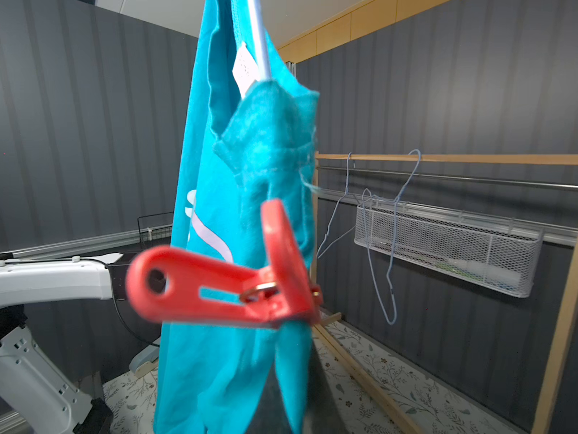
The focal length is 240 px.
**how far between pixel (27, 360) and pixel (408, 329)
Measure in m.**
0.892

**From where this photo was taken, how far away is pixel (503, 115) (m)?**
0.508

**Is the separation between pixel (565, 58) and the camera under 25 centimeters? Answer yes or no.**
No

